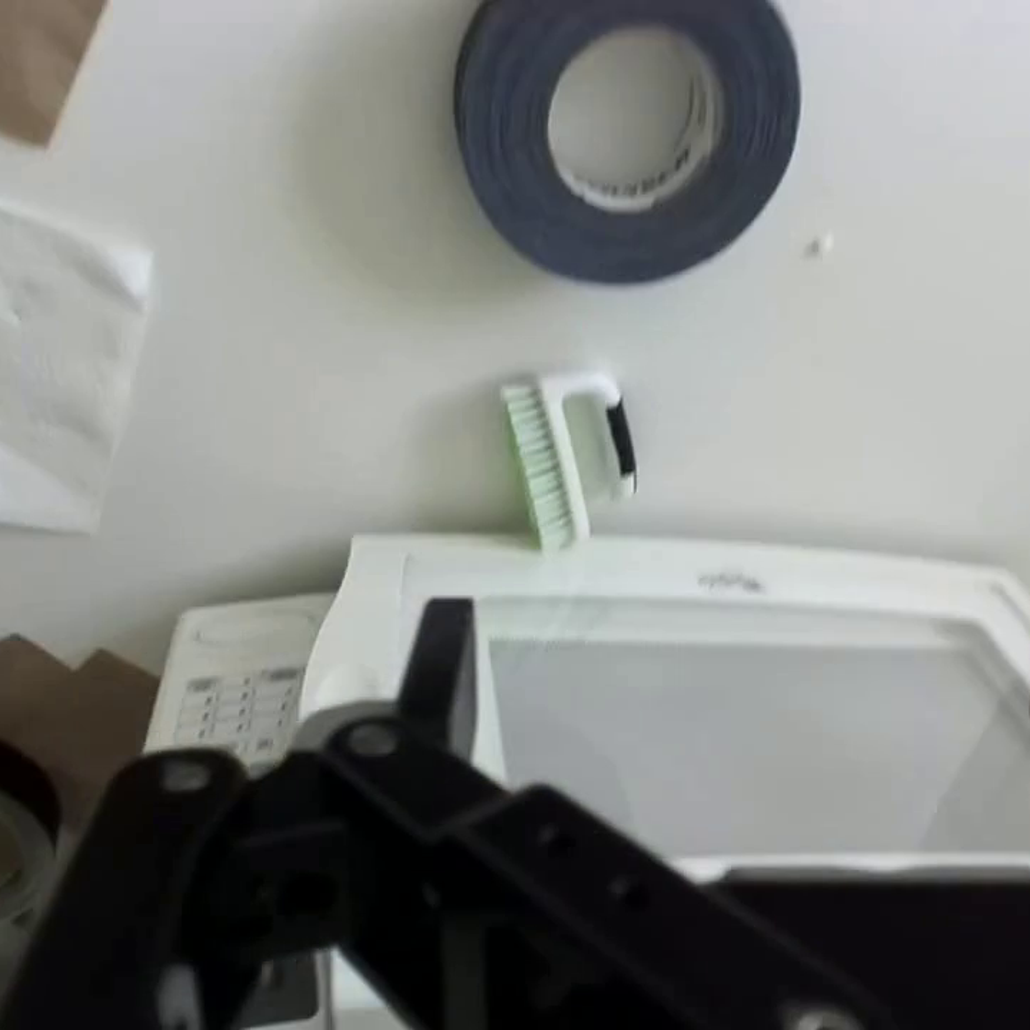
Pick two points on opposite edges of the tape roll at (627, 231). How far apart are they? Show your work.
Real size ≈ 15.0 cm
Edge pixels: (459, 141), (794, 141)
Apparent size = 794 − 459 = 335 px
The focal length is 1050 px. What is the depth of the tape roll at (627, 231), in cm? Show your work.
Depth = focal length × real size / apparent size = 1050 × 15.0 / 335 = 47.0 cm
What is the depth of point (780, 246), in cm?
54.7
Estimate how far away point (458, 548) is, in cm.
59.3
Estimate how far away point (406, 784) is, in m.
0.108
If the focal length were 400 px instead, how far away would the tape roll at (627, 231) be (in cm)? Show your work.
Depth = focal length × real size / apparent size = 400 × 15.0 / 335 = 17.9 cm
